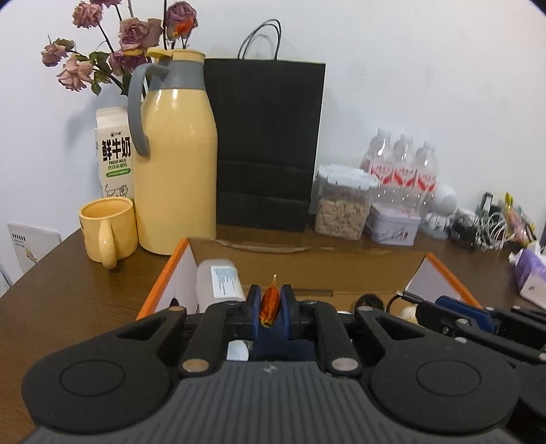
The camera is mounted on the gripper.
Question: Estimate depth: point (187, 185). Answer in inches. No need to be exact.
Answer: The depth is 14 inches.

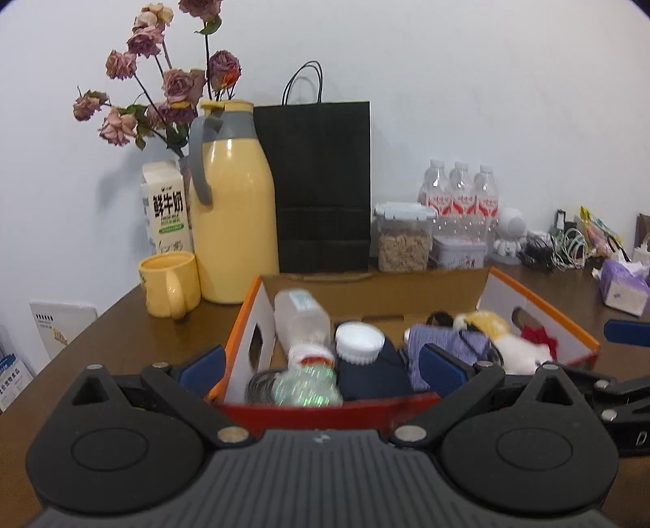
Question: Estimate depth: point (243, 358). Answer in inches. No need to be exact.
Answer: The depth is 9 inches.

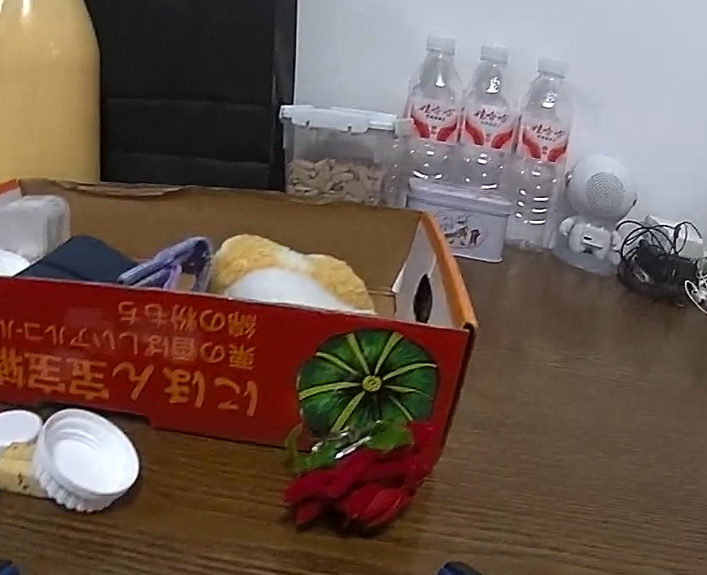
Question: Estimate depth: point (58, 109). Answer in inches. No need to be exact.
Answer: The depth is 21 inches.

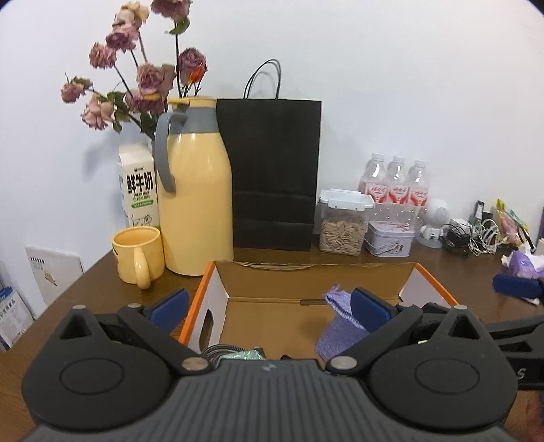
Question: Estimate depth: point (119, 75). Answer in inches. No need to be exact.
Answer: The depth is 21 inches.

